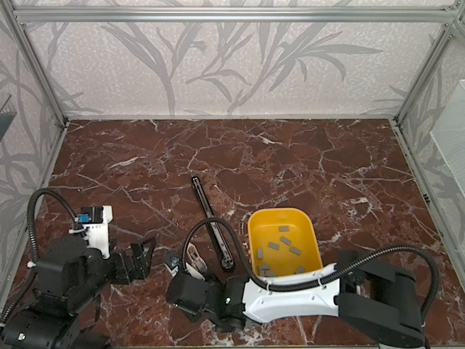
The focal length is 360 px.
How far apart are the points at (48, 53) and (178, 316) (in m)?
0.831
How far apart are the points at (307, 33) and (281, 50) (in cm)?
9.2
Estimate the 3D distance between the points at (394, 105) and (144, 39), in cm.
87.9
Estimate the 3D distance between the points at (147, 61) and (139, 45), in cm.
5.5
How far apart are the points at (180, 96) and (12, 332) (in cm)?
86.6
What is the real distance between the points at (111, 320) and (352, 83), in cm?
99.8
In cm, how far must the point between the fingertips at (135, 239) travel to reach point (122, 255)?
10.7
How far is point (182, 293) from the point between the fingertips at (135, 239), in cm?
15.8
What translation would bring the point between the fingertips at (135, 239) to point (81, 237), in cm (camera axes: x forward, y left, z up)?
-17.0, 4.6, 4.6
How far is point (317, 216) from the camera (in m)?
1.002
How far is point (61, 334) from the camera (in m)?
0.482
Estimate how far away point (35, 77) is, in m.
1.094
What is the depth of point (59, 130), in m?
1.256
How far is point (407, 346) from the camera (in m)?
0.485
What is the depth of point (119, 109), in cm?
125.3
